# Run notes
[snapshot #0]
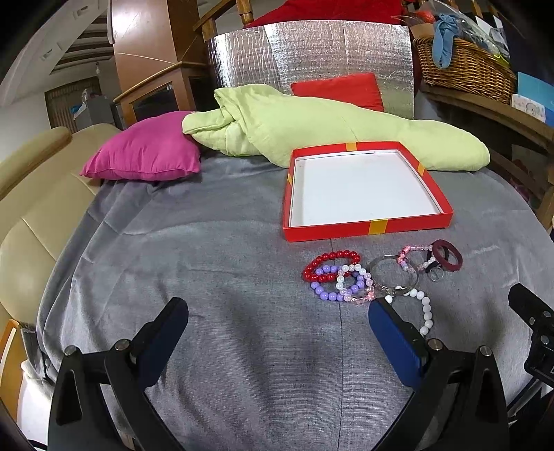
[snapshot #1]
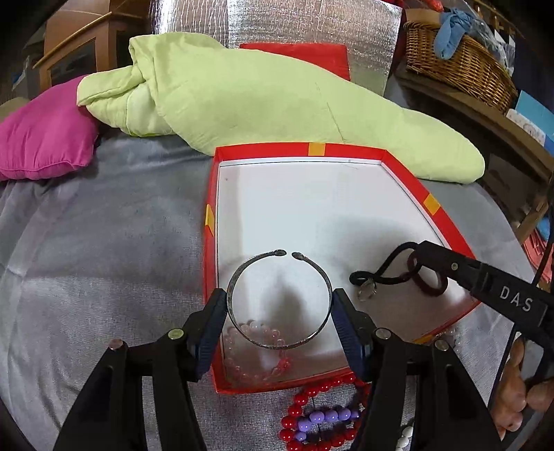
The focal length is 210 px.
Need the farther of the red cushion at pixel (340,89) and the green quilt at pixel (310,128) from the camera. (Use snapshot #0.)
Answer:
The red cushion
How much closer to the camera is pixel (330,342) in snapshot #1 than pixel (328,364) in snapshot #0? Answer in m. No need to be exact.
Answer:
0.03 metres
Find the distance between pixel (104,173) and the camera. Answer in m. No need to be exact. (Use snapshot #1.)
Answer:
Approximately 0.28 metres
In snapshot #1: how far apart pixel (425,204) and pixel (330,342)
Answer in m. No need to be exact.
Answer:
Approximately 0.22 metres
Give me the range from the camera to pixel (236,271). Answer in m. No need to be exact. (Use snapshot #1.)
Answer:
Approximately 0.17 metres
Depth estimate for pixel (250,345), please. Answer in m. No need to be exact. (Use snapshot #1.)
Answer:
Approximately 0.13 metres
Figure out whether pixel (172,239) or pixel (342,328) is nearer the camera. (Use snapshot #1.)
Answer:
Pixel (342,328)
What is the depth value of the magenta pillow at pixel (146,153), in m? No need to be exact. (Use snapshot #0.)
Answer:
Approximately 0.48 metres
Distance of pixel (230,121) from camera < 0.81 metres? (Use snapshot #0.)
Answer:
Yes
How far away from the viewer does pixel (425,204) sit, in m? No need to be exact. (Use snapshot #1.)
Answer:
Approximately 0.23 metres
